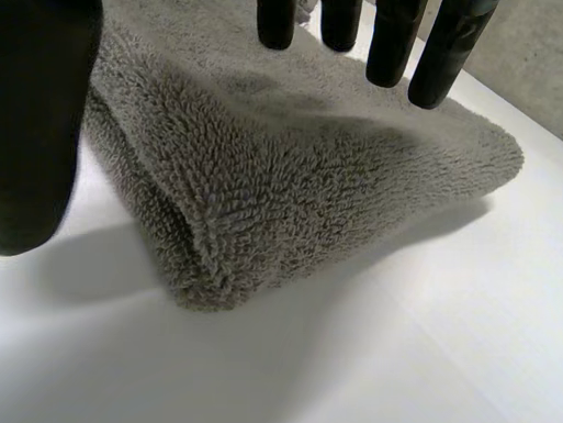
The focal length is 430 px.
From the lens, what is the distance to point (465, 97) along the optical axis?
0.53 m

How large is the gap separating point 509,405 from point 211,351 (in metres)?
0.12

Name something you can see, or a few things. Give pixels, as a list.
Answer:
- towel [285, 156]

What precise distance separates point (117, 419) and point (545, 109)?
65.9 cm

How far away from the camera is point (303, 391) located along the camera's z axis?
0.14 m

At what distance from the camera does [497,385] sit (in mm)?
174

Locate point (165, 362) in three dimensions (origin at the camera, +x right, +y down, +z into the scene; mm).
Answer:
(-34, 44, 125)

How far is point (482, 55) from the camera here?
633 millimetres

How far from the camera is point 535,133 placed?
1.812 feet

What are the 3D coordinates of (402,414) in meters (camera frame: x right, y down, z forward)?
(0.039, 0.067, 0.146)

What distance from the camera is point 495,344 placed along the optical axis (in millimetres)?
189

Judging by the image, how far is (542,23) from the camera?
0.58 meters

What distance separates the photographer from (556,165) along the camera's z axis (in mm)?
476
